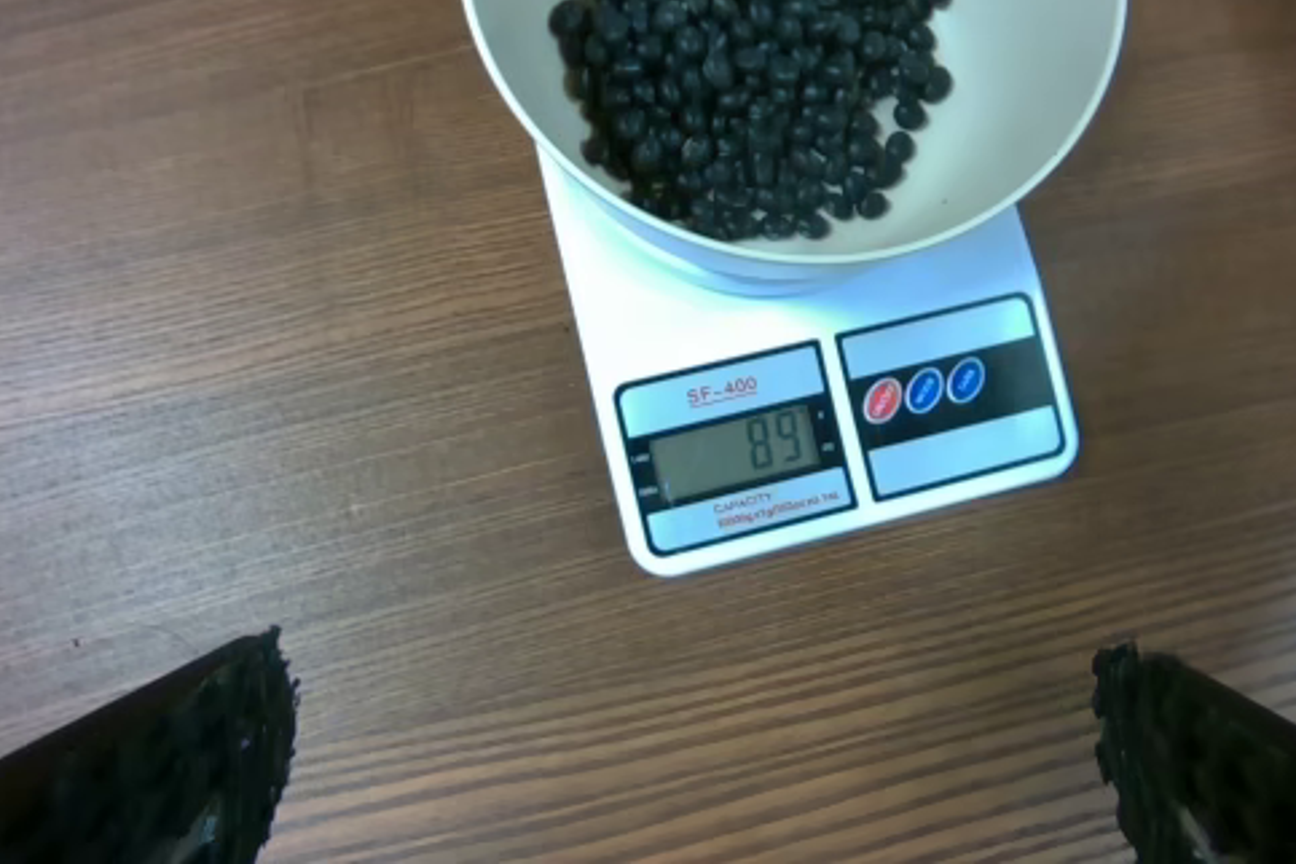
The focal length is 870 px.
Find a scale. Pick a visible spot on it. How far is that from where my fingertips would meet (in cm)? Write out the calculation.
Where the fingertips would meet: pixel (709, 691), depth: about 9.5 cm
Scale: pixel (825, 411), depth: about 27.9 cm
Forward = object depth - fingertip depth = 27.9 - 9.5 = 18.4 cm
Right of the fingertips: about 3.5 cm
Down from the fingertips: about -2.5 cm
Straight-line distance = sqrt(forward^2 + right^2 + down^2) = sqrt(18.4^2 + 3.5^2 + (-2.5)^2) = 18.9 cm
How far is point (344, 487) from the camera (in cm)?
28.4
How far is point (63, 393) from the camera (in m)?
0.28
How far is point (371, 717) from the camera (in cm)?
27.2
